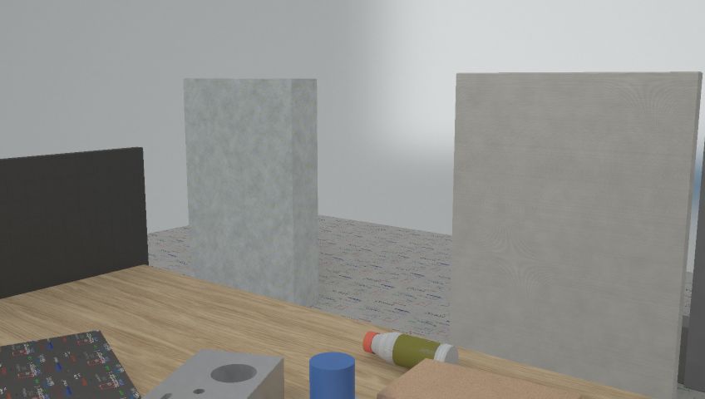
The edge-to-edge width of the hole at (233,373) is 5 cm.
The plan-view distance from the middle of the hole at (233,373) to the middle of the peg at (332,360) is 12 cm.
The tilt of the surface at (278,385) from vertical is 0°.
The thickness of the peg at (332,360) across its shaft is 5 cm.
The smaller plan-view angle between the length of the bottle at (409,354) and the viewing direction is 55°.
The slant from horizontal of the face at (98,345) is 0°.
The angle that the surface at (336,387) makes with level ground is 90°.
